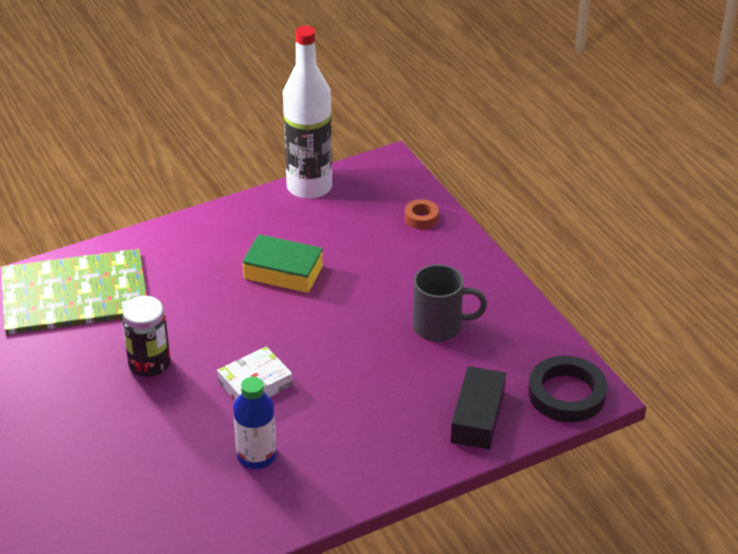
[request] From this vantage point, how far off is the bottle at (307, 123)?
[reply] about 2.5 metres
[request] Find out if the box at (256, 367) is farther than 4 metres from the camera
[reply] no
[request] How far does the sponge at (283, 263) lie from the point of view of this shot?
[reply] about 2.4 metres
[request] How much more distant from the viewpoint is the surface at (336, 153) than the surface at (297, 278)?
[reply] about 1.4 metres
